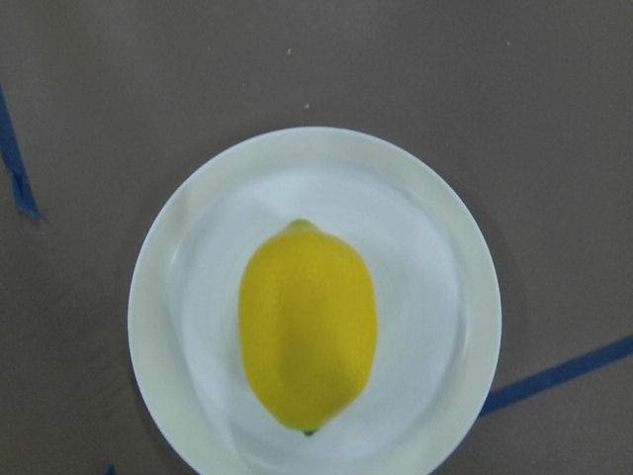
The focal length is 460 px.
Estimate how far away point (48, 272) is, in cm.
24.2
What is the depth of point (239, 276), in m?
0.24
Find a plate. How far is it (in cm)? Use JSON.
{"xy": [350, 182], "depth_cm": 24.8}
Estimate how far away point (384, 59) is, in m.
0.26
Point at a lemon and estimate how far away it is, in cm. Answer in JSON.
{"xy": [304, 360], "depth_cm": 20.3}
